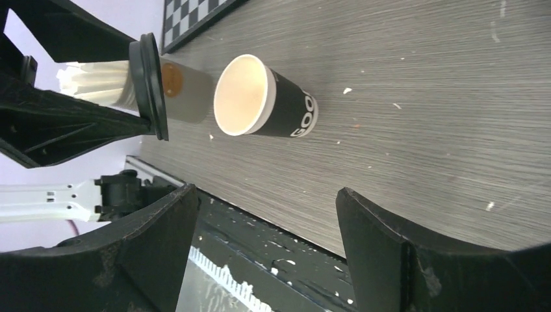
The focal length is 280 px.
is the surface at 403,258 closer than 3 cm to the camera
Nope.
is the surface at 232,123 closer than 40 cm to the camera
Yep.
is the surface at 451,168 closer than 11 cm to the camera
Nope.
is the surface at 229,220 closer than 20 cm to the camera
Nope.
